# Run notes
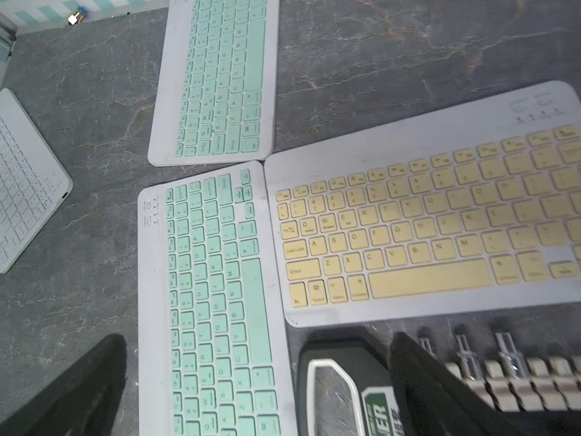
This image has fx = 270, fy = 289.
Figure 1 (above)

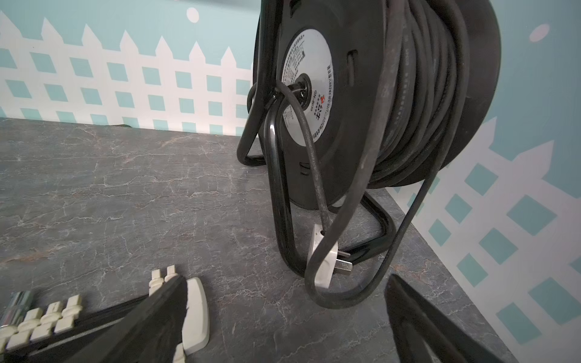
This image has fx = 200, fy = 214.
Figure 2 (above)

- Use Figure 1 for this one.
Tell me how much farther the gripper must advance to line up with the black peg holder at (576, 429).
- 1.1 inches
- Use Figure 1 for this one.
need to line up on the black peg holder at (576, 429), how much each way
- right by 7.5 inches, down by 3.9 inches
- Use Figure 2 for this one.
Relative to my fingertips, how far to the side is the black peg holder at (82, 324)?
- left by 6.0 inches
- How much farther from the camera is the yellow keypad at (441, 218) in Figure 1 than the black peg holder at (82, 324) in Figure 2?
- 2.6 inches
